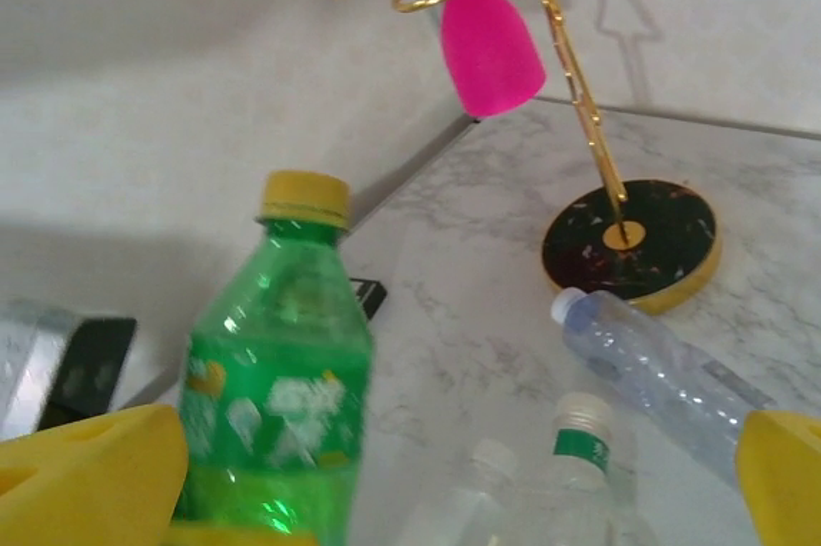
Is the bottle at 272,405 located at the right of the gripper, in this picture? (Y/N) N
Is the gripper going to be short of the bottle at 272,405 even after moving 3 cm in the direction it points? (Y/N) Y
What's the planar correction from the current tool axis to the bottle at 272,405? 5.6 cm to the left, 4.7 cm down
